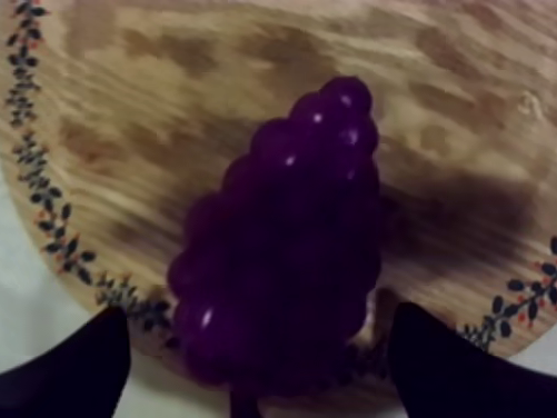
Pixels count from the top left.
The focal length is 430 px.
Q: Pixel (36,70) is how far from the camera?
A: About 18.8 centimeters.
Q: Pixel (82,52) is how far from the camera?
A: About 18.3 centimeters.
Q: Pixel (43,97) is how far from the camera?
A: About 19.1 centimeters.
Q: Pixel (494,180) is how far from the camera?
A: About 16.6 centimeters.
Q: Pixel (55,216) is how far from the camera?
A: About 20.4 centimeters.
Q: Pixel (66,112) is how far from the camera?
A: About 19.1 centimeters.
